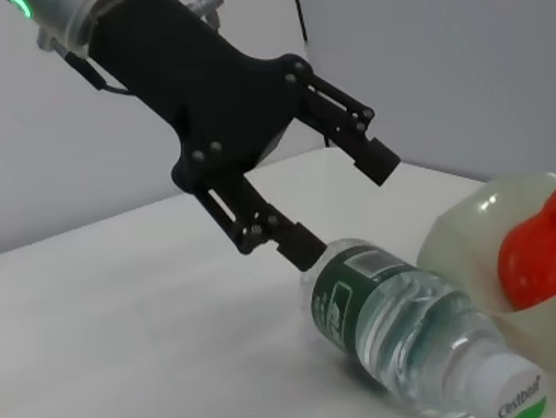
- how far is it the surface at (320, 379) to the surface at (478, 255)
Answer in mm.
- ~118mm
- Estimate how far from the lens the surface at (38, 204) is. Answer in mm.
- I'd estimate 881mm.
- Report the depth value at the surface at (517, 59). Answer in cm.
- Somewhere near 67.7cm.
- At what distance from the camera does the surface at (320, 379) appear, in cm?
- About 50.2cm from the camera.
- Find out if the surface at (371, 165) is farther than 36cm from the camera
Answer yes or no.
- Yes
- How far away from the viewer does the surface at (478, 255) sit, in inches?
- It's roughly 20.9in from the lens.
